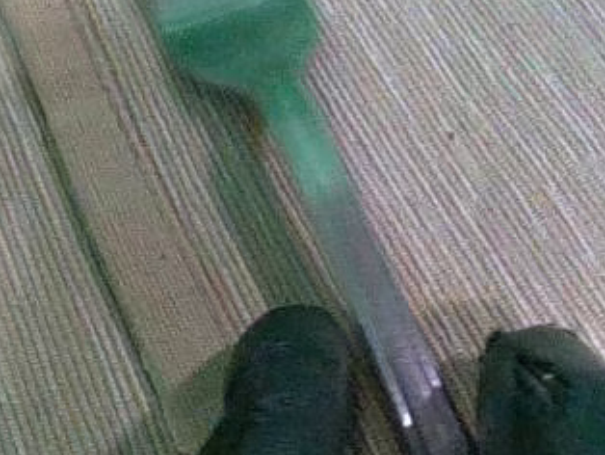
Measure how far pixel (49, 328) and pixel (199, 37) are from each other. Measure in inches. 2.0 inches
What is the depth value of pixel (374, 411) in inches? 4.0 inches
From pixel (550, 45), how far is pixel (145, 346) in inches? 3.3 inches
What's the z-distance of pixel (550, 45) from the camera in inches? 5.2 inches
